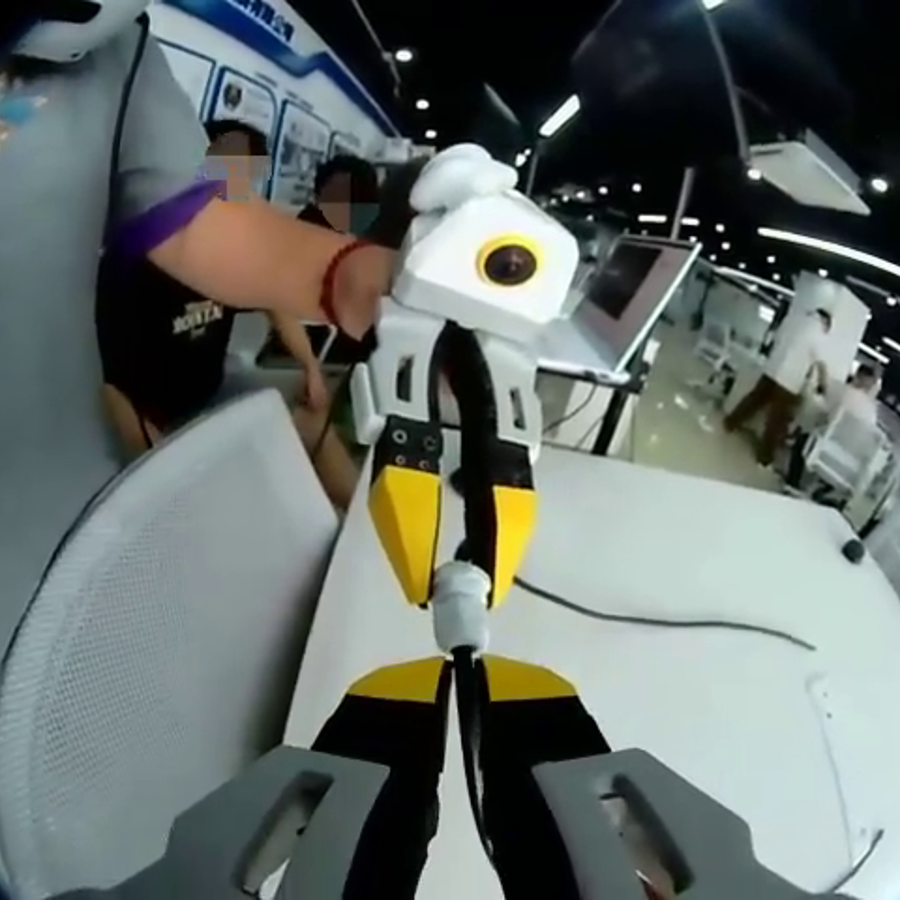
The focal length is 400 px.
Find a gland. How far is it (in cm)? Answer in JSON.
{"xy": [460, 597], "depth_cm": 12.7}
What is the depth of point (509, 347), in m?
0.196
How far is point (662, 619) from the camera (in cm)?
37.0
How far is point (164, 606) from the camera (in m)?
0.204
